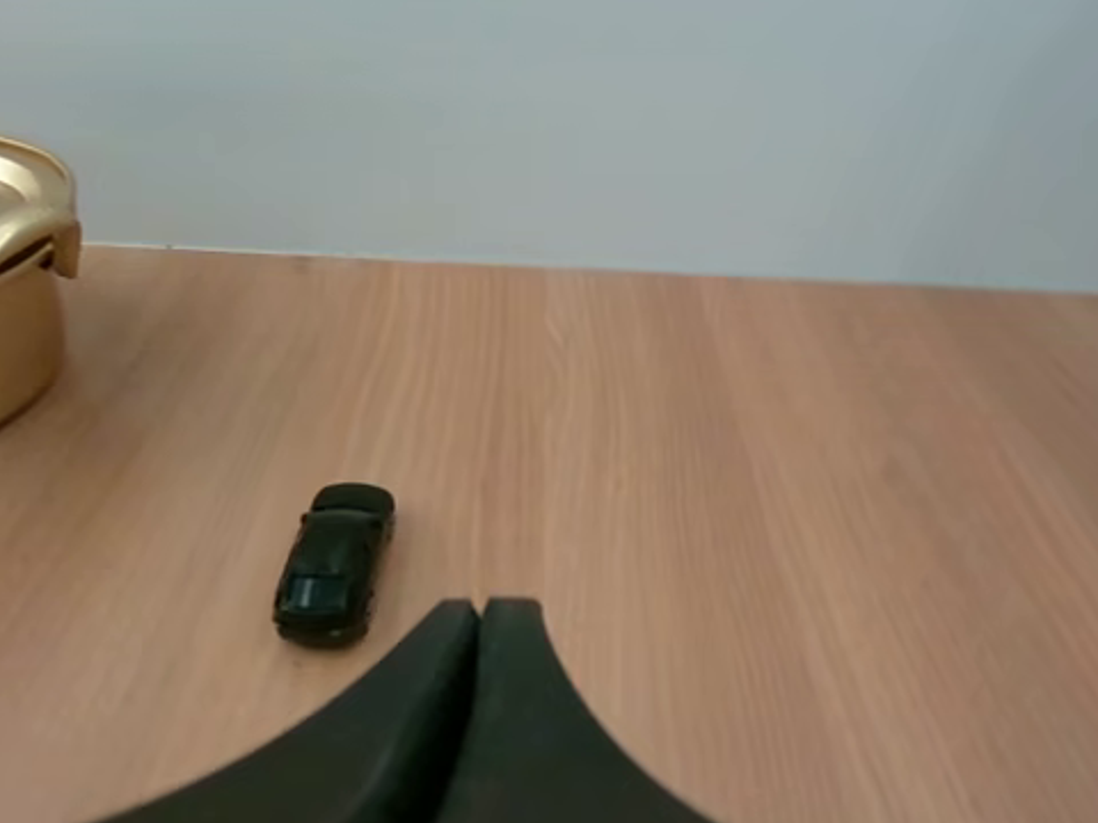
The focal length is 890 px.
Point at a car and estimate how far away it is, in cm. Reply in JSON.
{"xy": [332, 565], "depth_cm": 26.6}
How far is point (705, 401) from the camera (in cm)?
38.8
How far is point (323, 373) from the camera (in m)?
0.387
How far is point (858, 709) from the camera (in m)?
0.261
